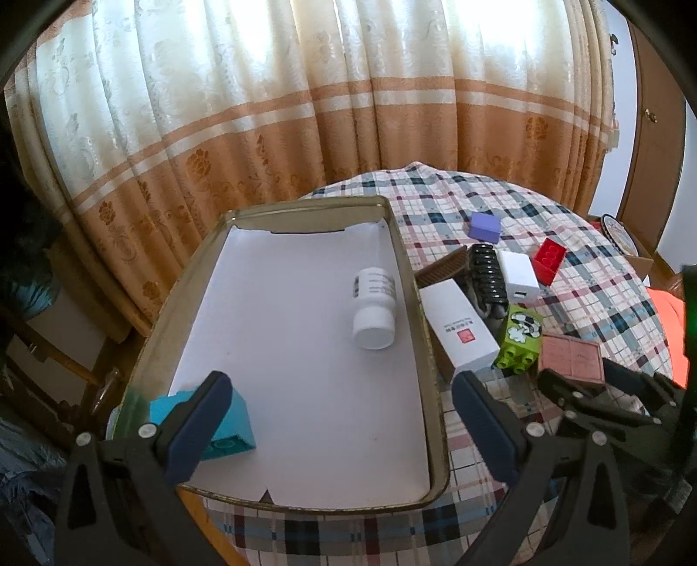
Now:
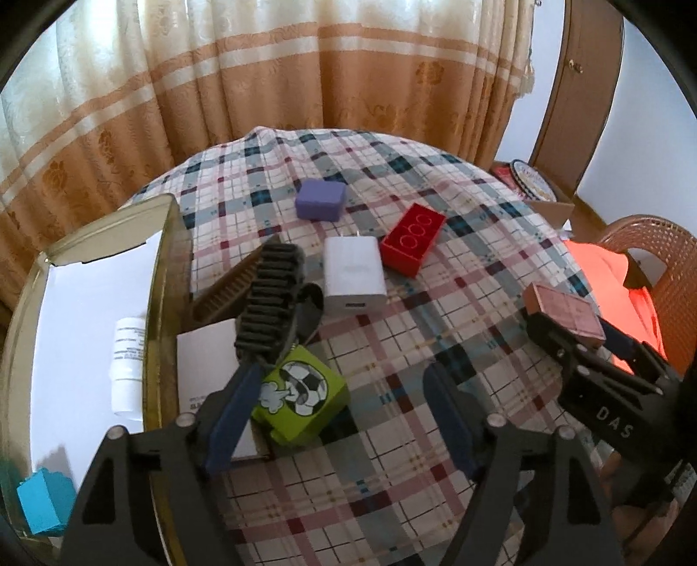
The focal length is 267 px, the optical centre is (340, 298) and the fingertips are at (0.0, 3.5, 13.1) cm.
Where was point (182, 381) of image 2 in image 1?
[429, 315]
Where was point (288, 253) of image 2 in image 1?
[490, 250]
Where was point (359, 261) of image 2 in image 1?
[522, 266]
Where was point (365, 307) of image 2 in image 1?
[525, 296]
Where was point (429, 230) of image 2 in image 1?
[557, 256]
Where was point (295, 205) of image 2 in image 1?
[464, 228]
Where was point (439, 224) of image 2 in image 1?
[563, 253]
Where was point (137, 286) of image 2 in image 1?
[346, 257]
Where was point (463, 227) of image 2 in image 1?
[574, 260]
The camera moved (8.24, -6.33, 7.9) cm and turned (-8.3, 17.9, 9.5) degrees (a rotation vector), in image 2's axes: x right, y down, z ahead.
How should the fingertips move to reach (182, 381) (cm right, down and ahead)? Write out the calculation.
In image 1: (429, 315)
Lens distortion: too large to triangulate
Depth ≈ 12.1 cm
Right of the camera ≈ -8.6 cm
Down from the camera ≈ 4.5 cm
From the fingertips = (right, down, depth) − fingertips = (-8.6, 4.5, 12.1) − (0.0, 3.5, 13.1) = (-8.6, 1.0, -1.0) cm
Between the fingers? no
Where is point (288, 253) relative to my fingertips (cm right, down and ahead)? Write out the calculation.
In image 1: (490, 250)
Lens distortion: too large to triangulate
Depth ≈ 14.3 cm
Right of the camera = (x − centre x) × depth ÷ focal length = (288 − 340) × 14.3 ÷ 267 = -2.8 cm
Down from the camera = (y − centre y) × depth ÷ focal length = (253 − 298) × 14.3 ÷ 267 = -2.4 cm
From the fingertips = (right, down, depth) − fingertips = (-2.8, -2.4, 14.3) − (0.0, 3.5, 13.1) = (-2.8, -5.9, 1.2) cm
Between the fingers? no
